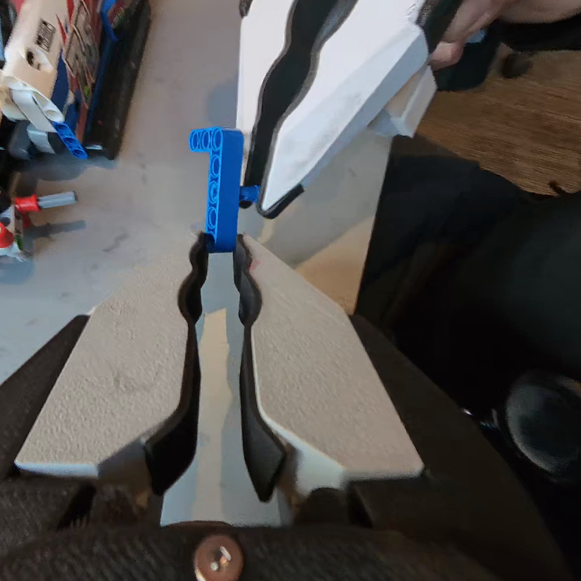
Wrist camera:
When you look at this picture and think about how far things are from the camera, which would you say is nearer, the surface at (114,201) or the surface at (412,422)? The surface at (412,422)
Could you work out the distance between the surface at (259,434) and the surface at (114,201)? 14.0 centimeters
How far into the scene is the surface at (499,152), counting from the camera? 111.7 centimeters
Please compare the surface at (259,434) and the surface at (421,278) and say which is nearer to the camera. The surface at (259,434)
is the surface at (387,423) behind the surface at (101,152) depth-wise
True or false? False
what's the real distance the surface at (499,152) to the surface at (101,152) 115.3 centimeters
